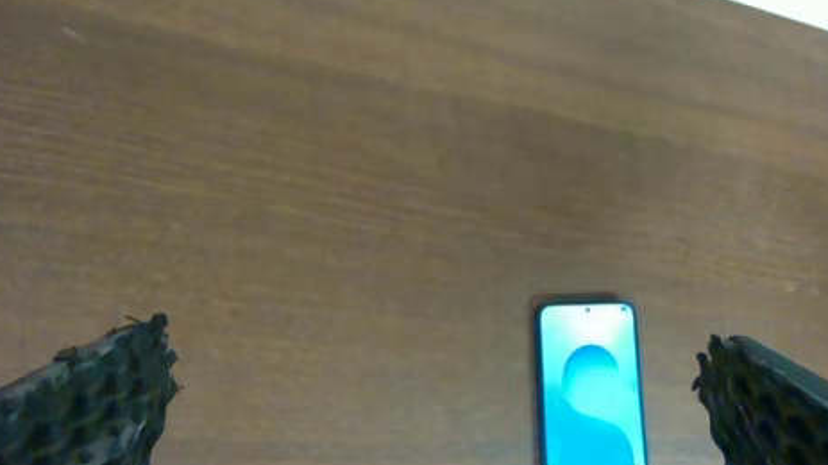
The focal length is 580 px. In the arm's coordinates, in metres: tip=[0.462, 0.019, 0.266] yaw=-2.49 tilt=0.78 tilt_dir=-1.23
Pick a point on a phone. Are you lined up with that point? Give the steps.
Phone: at (587, 363)
Spot straight below the gripper: (309, 332)
Offset right in the picture ≈ 0.186 m
Offset up in the picture ≈ -0.020 m
Picture right, in the arm's axes = (cos(yaw), sin(yaw)) = (cos(-2.49), sin(-2.49)) = (-0.795, -0.606)
Picture up, in the arm's axes = (-sin(yaw), cos(yaw)) = (0.606, -0.795)
Move = offset right × picture right + offset up × picture up = 0.186 × (-0.795, -0.606) + (-0.020) × (0.606, -0.795) = (-0.160, -0.097) m
Target = tip + move = (0.462, 0.019) + (-0.160, -0.097) = (0.302, -0.078) m
Length of the move = √((-0.160)² + (-0.097)²) = 0.187 m
Lined up (within 0.02 m)? 0.187 ≥ 0.02, so no
